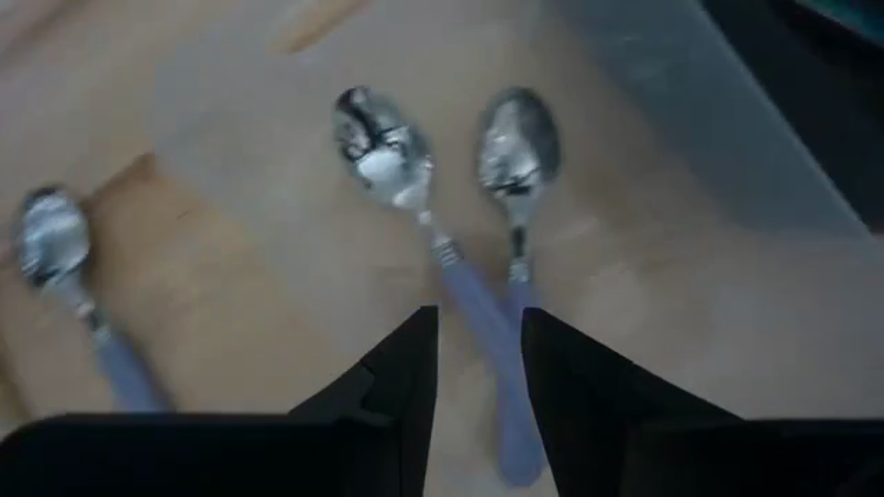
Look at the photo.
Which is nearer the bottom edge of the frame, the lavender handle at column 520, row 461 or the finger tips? The lavender handle at column 520, row 461 is closer to the bottom edge than the finger tips.
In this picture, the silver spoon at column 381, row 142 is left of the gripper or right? To reach the silver spoon at column 381, row 142, the hand has to go left.
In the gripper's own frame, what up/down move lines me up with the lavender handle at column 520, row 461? For the arm to point straight at the lavender handle at column 520, row 461, its up/down shift in the gripper's frame is 3.6 in down.
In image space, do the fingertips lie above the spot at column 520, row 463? Yes.
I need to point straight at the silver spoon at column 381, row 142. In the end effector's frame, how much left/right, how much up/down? Aligning the claw with the silver spoon at column 381, row 142 in the end effector's frame takes 1.4 in left and 1.4 in up.
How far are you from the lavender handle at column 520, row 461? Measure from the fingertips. Measured from the fingertips, the lavender handle at column 520, row 461 is 4.2 in away.
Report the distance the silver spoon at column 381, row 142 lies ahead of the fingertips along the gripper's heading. Along the gripper's pointing direction, the silver spoon at column 381, row 142 lies ahead of the fingertips by 3.7 in.
